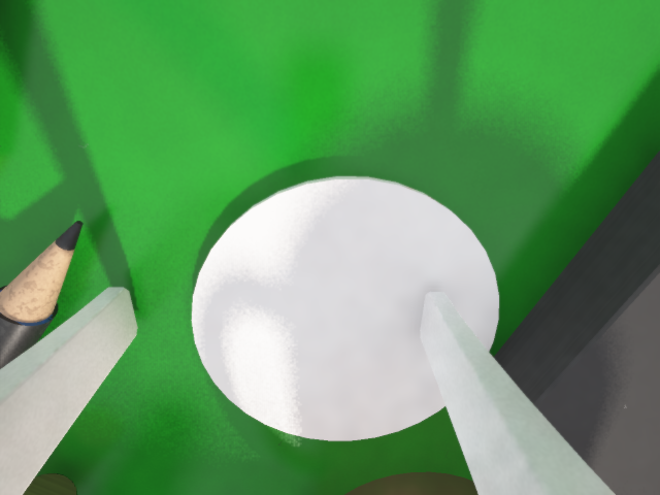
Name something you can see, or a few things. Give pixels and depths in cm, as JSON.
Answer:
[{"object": "coaster", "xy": [337, 305], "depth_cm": 10.8}]

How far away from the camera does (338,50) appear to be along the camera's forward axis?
8.6cm

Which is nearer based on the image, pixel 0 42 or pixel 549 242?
pixel 0 42

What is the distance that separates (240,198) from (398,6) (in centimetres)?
6.1

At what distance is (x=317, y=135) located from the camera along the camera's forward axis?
0.093 metres

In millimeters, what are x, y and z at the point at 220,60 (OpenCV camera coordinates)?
(-27, -46, 86)

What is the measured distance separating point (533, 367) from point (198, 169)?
112 millimetres

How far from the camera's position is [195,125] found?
0.300 ft

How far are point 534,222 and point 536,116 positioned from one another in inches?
1.18

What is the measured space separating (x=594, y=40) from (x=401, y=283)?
0.078 metres

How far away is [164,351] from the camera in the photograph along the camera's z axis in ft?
0.385

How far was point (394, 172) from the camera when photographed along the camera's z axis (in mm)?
98

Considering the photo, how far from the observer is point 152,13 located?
0.082m

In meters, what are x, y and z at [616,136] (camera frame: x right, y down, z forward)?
(0.078, -0.030, 0.096)

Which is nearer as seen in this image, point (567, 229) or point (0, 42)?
point (0, 42)

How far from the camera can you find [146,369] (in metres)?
0.120

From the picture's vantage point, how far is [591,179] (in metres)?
0.100
